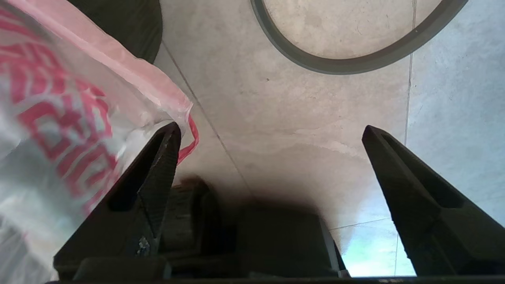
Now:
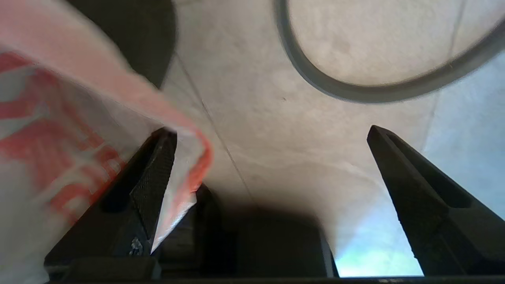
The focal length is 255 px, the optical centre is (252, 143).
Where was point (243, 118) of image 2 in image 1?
[231, 102]
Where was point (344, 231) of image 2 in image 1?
[345, 220]
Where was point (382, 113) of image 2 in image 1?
[362, 86]
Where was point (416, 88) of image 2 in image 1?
[389, 55]
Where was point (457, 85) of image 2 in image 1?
[427, 50]
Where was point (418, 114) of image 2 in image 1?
[396, 84]
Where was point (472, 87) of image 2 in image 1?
[441, 51]
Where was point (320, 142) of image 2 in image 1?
[307, 122]
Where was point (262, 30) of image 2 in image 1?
[239, 12]
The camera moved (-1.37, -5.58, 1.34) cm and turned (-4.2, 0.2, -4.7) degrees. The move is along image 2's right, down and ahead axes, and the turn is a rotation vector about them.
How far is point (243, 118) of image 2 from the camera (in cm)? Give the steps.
In image 1: (231, 102)
Lens distortion: small
Corrected for the turn = (231, 102) rotated by (4.2, -0.2, 4.7) degrees = (234, 81)
Disparity in y = 81 - 118 = -37 px
Pixels from centre = 81 - 143 = -62 px
Depth = (focal length * move down - pixels from centre * move ahead) / disparity = (255 * (-5.58) - (-62) * 1.34) / (-37) = (-1422.9 - (-83.08)) / (-37) = -1339.82 / (-37) = 36.2 cm
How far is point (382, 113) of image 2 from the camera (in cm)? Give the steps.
In image 1: (362, 86)
Lens distortion: small
Corrected for the turn = (362, 86) rotated by (4.2, -0.2, 4.7) degrees = (368, 76)
Disparity in y = 76 - 113 = -37 px
Pixels from centre = 76 - 143 = -67 px
Depth = (focal length * move down - pixels from centre * move ahead) / disparity = (255 * (-5.58) - (-67) * 1.34) / (-37) = (-1422.9 - (-89.78)) / (-37) = -1333.12 / (-37) = 36.0 cm
